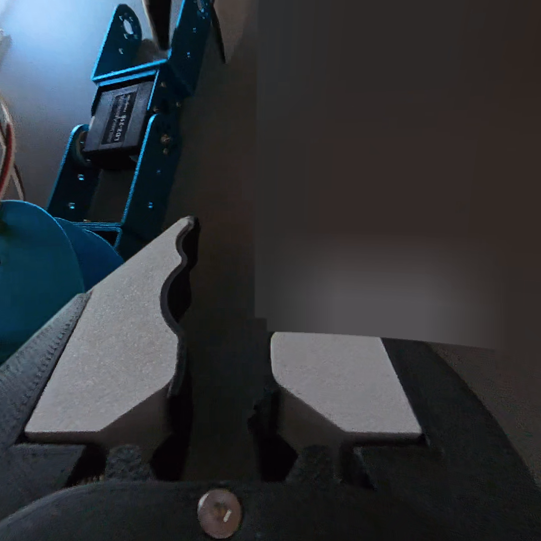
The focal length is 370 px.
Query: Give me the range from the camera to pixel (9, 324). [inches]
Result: 4.6 inches.
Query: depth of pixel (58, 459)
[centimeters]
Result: 5.8 centimeters.
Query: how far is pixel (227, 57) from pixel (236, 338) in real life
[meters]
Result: 0.134 meters.
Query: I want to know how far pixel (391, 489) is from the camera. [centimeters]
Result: 6.0 centimeters.
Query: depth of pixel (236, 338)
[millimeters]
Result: 151 millimeters.
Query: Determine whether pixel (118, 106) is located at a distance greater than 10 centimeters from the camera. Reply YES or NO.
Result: YES.
